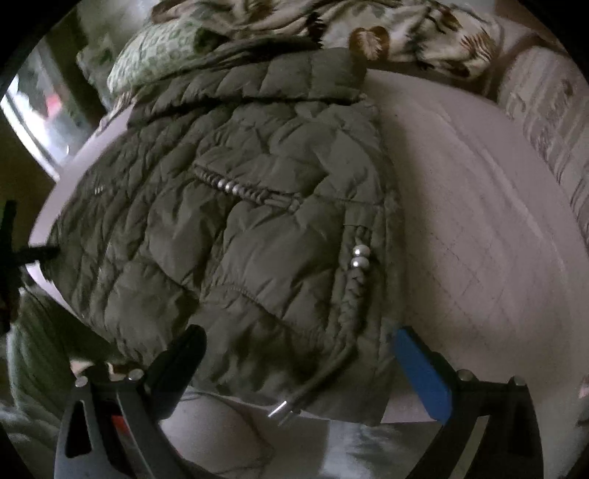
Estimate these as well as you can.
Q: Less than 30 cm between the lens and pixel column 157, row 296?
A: Yes
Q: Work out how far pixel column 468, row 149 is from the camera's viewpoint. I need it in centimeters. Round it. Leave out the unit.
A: 24
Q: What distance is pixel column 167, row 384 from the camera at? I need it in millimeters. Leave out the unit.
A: 66
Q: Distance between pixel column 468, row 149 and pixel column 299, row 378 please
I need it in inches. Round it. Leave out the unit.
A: 14
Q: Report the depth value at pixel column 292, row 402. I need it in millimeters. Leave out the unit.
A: 111
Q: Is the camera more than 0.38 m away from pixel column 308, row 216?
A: No
